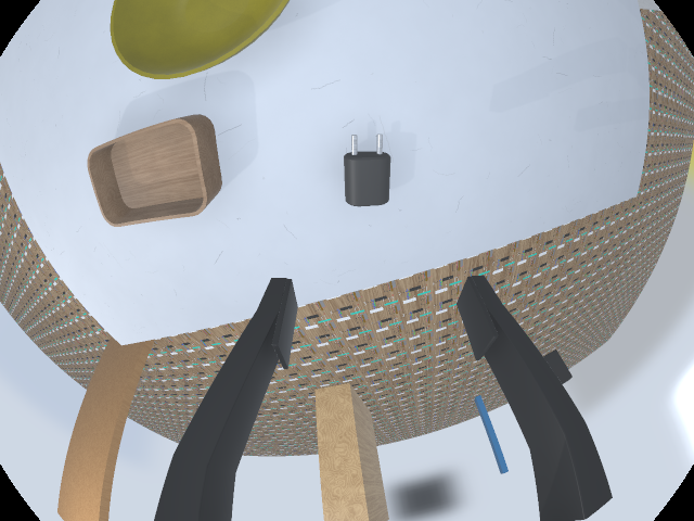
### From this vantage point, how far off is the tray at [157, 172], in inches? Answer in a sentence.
Looking through the camera, the tray at [157, 172] is about 6.5 in away.

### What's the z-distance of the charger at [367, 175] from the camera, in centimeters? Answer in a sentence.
Seen from the camera, the charger at [367, 175] lies at a depth of 17.4 cm.

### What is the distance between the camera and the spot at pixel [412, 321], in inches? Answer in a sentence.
Along the camera's viewing axis, the spot at pixel [412, 321] is 50.8 in out.

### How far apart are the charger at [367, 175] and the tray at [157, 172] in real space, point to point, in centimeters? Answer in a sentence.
The direct distance between the charger at [367, 175] and the tray at [157, 172] works out to 18.1 cm.

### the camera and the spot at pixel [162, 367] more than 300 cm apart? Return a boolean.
false

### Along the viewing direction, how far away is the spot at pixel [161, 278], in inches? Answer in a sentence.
Looking through the camera, the spot at pixel [161, 278] is about 9.3 in away.

